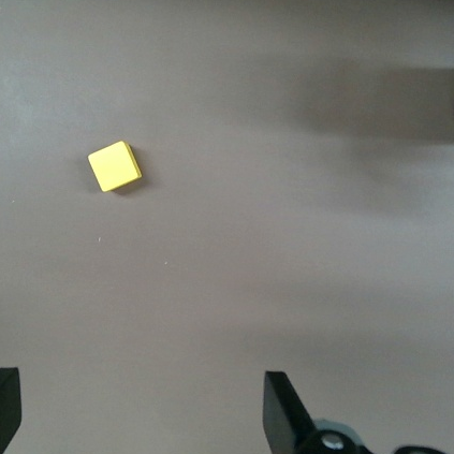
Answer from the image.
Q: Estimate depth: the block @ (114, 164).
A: 514 mm.
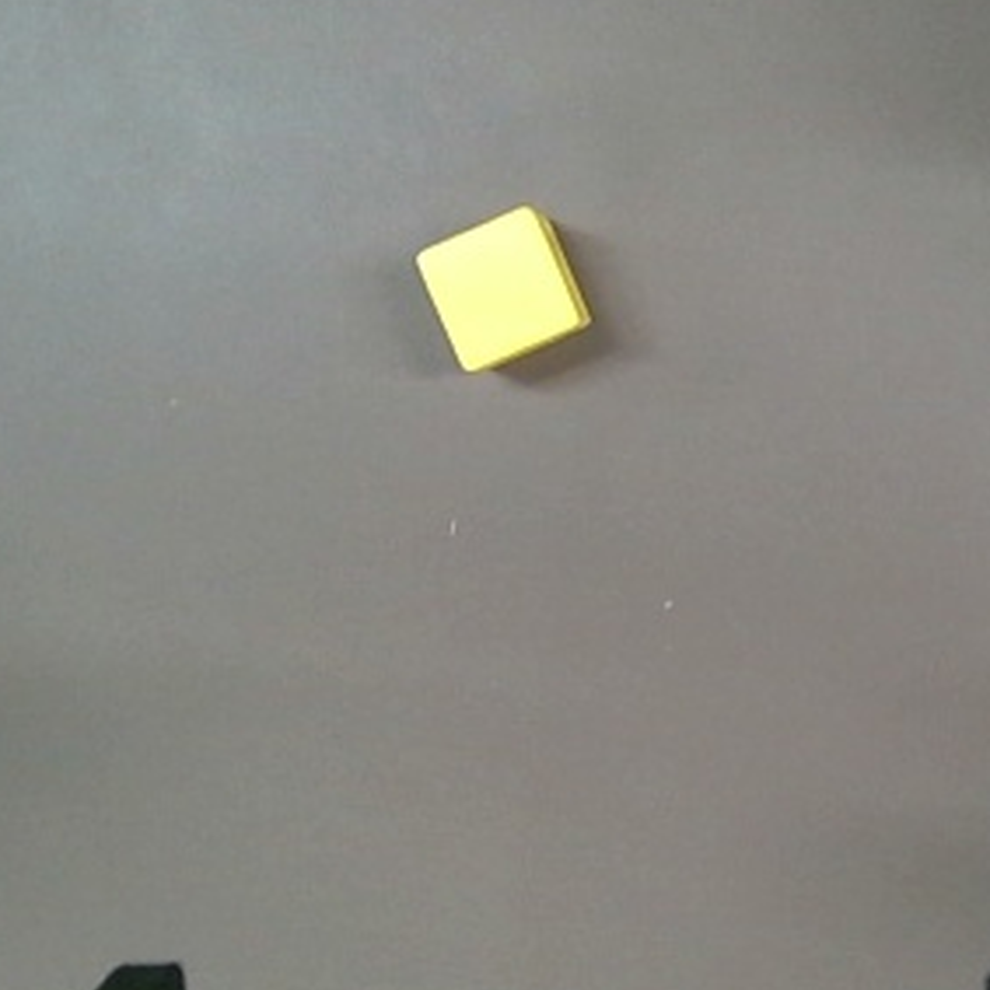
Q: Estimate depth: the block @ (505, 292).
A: 516 mm.
